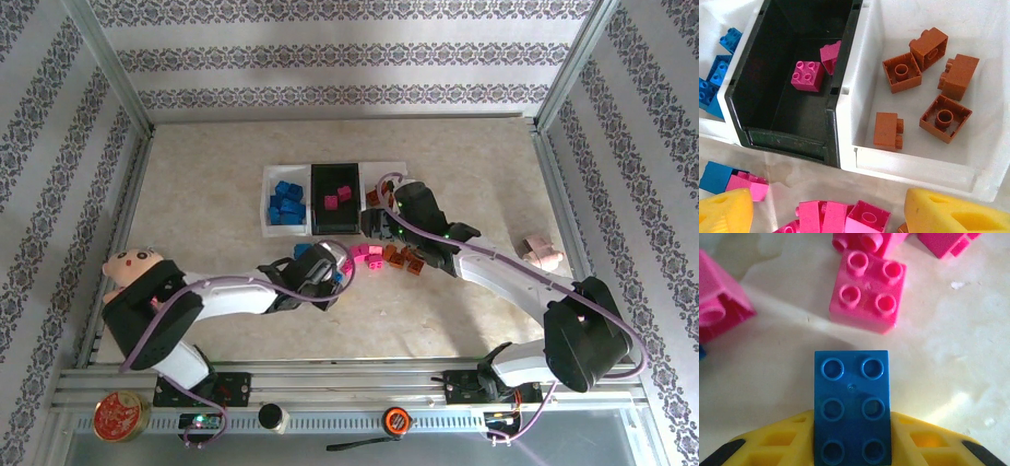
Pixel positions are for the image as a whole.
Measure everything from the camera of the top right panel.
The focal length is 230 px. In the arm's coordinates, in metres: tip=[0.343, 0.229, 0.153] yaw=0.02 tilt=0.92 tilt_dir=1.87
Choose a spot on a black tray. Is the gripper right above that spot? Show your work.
Black tray: at (787, 138)
Spot straight below the gripper: (877, 208)
Offset right in the picture ≈ -0.078 m
Offset up in the picture ≈ 0.066 m
Picture right, in the arm's axes = (cos(yaw), sin(yaw)) = (cos(0.02), sin(0.02)) = (1.000, 0.020)
Picture up, in the arm's axes = (-sin(yaw), cos(yaw)) = (-0.020, 1.000)
Move = offset right × picture right + offset up × picture up = -0.078 × (1.000, 0.020) + 0.066 × (-0.020, 1.000) = (-0.079, 0.064) m
Target = tip + move = (0.343, 0.229) + (-0.079, 0.064) = (0.264, 0.293) m
Length of the move = √((-0.079)² + 0.064²) = 0.102 m
Lined up (within 0.02 m)? 0.102 ≥ 0.02, so no
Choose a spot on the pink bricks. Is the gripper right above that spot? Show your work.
Pink bricks: at (839, 222)
Spot straight below the gripper: (877, 208)
Offset right in the picture ≈ -0.030 m
Offset up in the picture ≈ -0.011 m
Picture right, in the arm's axes = (cos(yaw), sin(yaw)) = (cos(0.02), sin(0.02)) = (1.000, 0.020)
Picture up, in the arm's axes = (-sin(yaw), cos(yaw)) = (-0.020, 1.000)
Move = offset right × picture right + offset up × picture up = -0.030 × (1.000, 0.020) + (-0.011) × (-0.020, 1.000) = (-0.030, -0.012) m
Target = tip + move = (0.343, 0.229) + (-0.030, -0.012) = (0.313, 0.217) m
Length of the move = √((-0.030)² + (-0.012)²) = 0.032 m
Lined up (within 0.02 m)? 0.032 ≥ 0.02, so no
